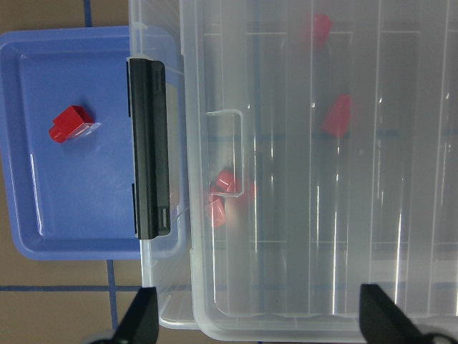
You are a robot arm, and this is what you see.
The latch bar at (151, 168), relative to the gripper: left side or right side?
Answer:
Left.
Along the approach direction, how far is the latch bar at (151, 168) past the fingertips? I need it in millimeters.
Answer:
163 mm.
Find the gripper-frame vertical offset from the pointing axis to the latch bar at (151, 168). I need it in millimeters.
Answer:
44 mm up.
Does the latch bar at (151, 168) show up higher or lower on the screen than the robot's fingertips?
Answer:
Higher.
